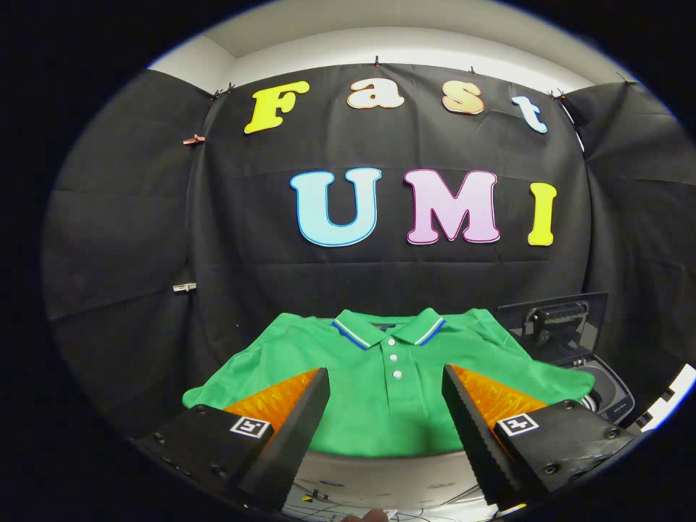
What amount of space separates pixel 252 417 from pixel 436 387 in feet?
0.54

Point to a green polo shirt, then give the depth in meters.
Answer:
(389, 370), 0.215 meters

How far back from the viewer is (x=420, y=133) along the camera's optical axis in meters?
0.75

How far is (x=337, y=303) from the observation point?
878 millimetres

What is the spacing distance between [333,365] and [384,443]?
0.420 ft

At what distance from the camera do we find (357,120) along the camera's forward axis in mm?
760

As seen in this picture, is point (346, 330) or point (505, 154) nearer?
point (346, 330)

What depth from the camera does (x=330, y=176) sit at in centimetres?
79.8

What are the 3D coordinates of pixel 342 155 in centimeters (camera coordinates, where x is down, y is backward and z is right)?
(-43.8, -78.5, -3.4)

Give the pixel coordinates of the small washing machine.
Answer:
(602, 391)

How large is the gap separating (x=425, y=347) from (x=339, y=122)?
0.90 meters

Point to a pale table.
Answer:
(382, 471)

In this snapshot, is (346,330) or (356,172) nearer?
(346,330)

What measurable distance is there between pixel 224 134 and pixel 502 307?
1211mm

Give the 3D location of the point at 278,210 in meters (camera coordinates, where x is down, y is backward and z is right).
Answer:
(-0.211, -0.831, -0.261)

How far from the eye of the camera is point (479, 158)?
2.419 feet

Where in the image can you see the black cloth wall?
[135,217]

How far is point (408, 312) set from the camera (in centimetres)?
85.9

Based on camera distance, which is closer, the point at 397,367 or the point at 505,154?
the point at 397,367

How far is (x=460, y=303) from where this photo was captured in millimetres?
828

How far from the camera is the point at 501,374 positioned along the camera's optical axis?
16.2 cm
